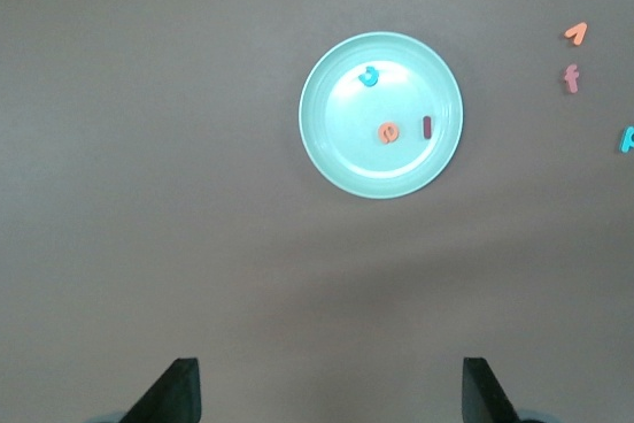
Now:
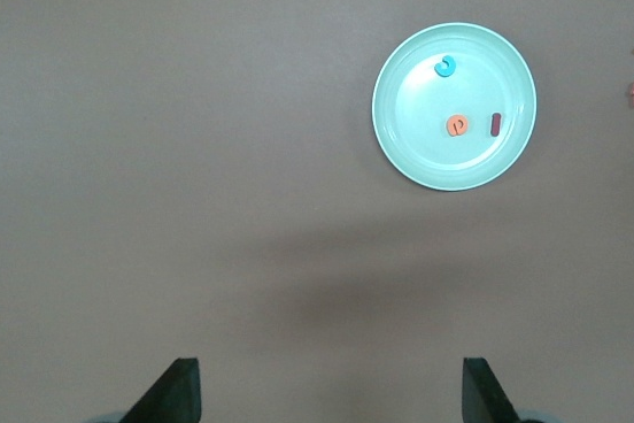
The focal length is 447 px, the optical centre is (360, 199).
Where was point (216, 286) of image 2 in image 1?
[182, 309]
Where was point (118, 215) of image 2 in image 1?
[84, 251]
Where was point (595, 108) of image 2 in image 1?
[528, 99]
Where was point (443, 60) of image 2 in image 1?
[366, 70]
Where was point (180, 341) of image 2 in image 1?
[157, 363]
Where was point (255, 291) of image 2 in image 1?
[218, 310]
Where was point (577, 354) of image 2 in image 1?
[542, 346]
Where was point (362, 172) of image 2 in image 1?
[303, 188]
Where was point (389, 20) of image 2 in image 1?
[309, 37]
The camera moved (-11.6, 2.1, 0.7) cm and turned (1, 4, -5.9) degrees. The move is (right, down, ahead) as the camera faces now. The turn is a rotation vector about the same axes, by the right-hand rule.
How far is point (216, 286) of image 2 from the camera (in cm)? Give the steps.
Same point in image 1: (182, 309)
Lens distortion: small
With the camera's turn undone = (182, 309) rotated by (-1, -4, 5.9) degrees = (133, 300)
Disparity in x = 133 - 216 = -83 px
Pixels from centre = 133 - 360 = -227 px
Depth = (focal length × move right - pixels from centre × move ahead) / disparity = (447 × (-11.6) - (-227) × 0.7) / (-83) = (-5185.2 - (-158.9)) / (-83) = -5026.3 / (-83) = 60.6 cm
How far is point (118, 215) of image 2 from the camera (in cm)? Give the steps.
Same point in image 1: (84, 251)
Lens distortion: small
With the camera's turn undone = (84, 251) rotated by (-1, -4, 5.9) degrees = (34, 230)
Disparity in x = 34 - 118 = -84 px
Pixels from centre = 34 - 360 = -326 px
Depth = (focal length × move right - pixels from centre × move ahead) / disparity = (447 × (-11.6) - (-326) × 0.7) / (-84) = (-5185.2 - (-228.2)) / (-84) = -4957 / (-84) = 59.0 cm
